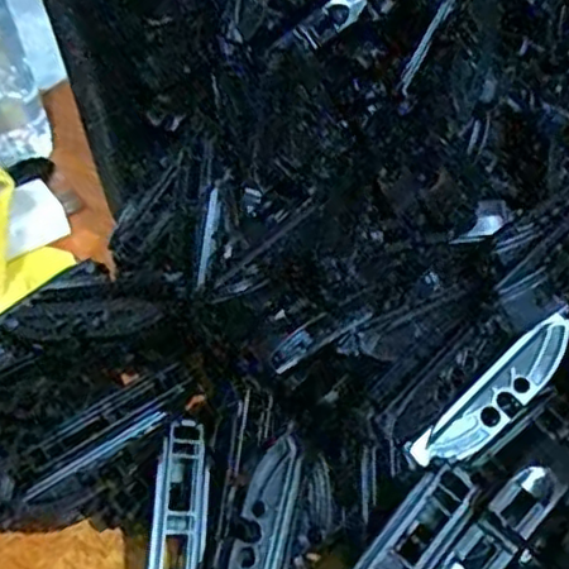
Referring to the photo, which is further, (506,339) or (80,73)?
(80,73)

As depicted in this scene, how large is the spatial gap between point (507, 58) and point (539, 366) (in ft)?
0.495

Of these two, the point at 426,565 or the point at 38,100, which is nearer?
the point at 426,565

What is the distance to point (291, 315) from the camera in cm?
32.9

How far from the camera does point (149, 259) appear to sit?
38.6 cm

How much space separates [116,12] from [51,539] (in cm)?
24.2

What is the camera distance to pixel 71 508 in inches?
12.88

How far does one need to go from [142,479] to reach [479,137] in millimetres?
202

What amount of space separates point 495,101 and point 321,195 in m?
0.089

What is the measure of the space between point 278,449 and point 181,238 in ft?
0.414

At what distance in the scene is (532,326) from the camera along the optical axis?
0.288 meters

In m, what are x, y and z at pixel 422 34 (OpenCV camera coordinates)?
(0.065, -0.118, 0.366)

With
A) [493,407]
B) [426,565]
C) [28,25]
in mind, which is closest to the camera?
[426,565]

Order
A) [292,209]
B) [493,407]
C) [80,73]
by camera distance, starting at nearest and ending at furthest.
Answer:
1. [493,407]
2. [292,209]
3. [80,73]

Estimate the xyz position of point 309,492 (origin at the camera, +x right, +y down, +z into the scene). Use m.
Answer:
(0.009, 0.076, 0.296)

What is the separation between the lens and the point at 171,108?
0.401 meters

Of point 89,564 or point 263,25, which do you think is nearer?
point 89,564

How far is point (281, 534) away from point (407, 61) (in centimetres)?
21.8

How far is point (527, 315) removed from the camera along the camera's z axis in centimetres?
28.8

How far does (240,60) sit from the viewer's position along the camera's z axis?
1.372 feet

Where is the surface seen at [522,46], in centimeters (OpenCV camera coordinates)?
(11.1, -11.1, 36.0)

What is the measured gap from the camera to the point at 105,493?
1.066 feet

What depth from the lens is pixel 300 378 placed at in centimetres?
32.6
